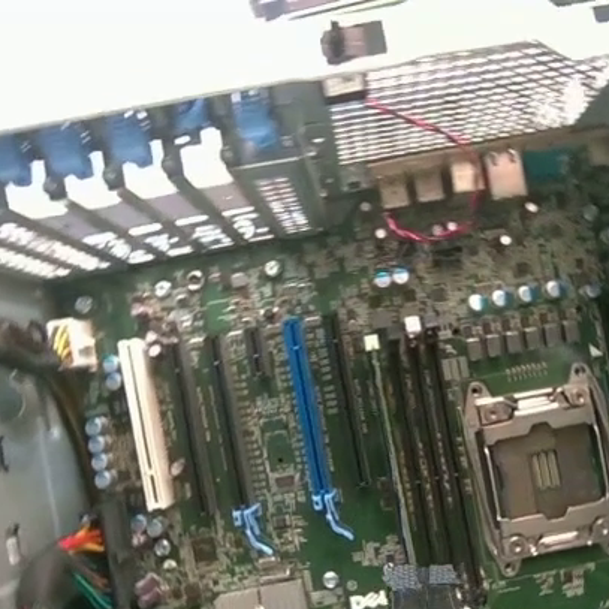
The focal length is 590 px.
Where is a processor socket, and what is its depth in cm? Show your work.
Pixel: (549, 497)
Edges: (530, 393), (563, 549)
Apparent size = √((563 - 530)² + (549 - 393)²) = 159 px
Real size ≈ 8.4 cm
Distance = focal length × real size / apparent size = 590 × 8.4 / 159 = 31.2 cm
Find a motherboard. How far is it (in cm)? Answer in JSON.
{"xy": [350, 404], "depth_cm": 30.1}
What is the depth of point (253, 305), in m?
0.311
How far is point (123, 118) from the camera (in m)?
0.184
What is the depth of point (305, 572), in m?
0.308
